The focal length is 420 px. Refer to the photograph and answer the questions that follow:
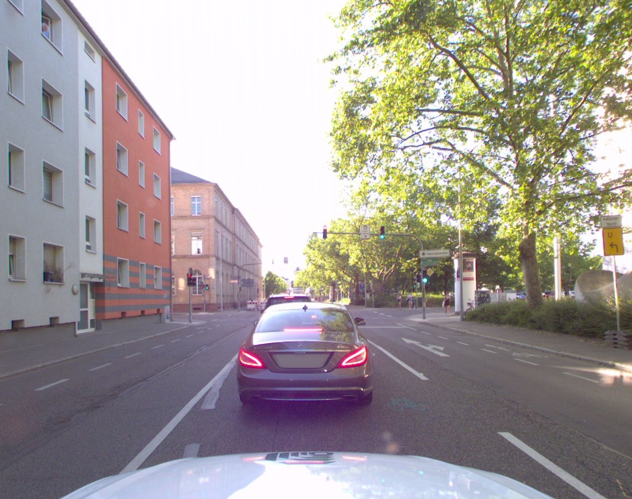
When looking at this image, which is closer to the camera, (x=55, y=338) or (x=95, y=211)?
(x=55, y=338)

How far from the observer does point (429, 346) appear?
12.5 m

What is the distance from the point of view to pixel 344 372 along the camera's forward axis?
4973mm

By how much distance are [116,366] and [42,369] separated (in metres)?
1.72

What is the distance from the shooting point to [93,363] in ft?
33.0

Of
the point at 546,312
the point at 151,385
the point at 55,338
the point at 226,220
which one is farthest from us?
the point at 226,220

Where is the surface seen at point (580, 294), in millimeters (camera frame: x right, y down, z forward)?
(8806, 1569, 14453)

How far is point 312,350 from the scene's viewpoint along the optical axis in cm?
494

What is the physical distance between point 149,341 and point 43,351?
420 centimetres

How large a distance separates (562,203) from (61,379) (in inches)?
731

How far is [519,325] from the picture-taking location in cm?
1716

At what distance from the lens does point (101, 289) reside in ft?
58.2

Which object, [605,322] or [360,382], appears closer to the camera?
[360,382]

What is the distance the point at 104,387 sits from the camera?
7173 millimetres

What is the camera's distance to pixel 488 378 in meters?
7.60

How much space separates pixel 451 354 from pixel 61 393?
8774mm

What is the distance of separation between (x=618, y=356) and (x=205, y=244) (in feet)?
129

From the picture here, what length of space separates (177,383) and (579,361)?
9.05 meters

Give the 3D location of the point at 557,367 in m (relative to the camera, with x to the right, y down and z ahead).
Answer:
(5.10, 2.51, 8.98)

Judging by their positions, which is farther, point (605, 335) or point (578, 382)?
point (605, 335)

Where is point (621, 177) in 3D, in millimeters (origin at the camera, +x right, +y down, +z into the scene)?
(11359, -2566, 16680)

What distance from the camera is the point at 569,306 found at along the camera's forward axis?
46.3ft

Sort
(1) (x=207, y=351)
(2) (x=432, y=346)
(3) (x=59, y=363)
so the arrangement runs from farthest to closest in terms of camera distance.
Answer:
1. (2) (x=432, y=346)
2. (1) (x=207, y=351)
3. (3) (x=59, y=363)
